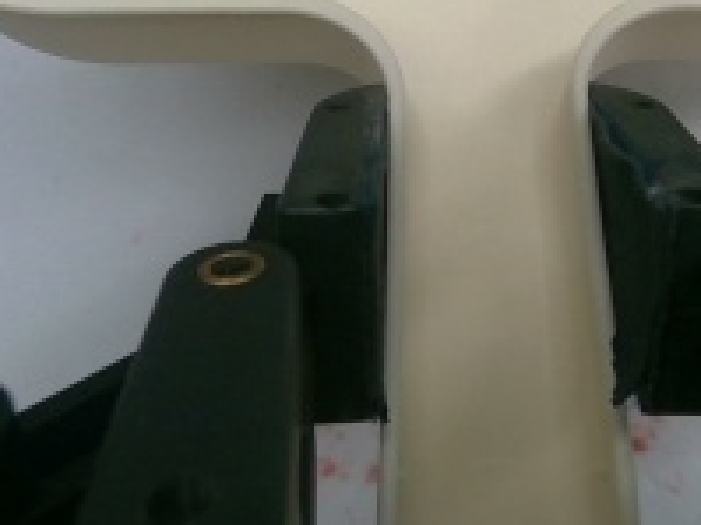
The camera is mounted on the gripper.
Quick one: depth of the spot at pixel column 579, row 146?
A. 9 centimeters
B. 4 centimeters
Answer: A
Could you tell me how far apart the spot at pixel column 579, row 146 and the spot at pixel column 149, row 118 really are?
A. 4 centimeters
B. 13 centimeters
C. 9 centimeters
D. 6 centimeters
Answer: B
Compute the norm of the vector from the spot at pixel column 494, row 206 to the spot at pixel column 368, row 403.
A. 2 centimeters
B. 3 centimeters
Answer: B
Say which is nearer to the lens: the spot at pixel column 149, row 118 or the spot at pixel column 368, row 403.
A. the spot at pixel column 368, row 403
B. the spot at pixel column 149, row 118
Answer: A
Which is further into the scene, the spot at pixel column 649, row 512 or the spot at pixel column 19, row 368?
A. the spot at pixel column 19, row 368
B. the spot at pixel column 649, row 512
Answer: A
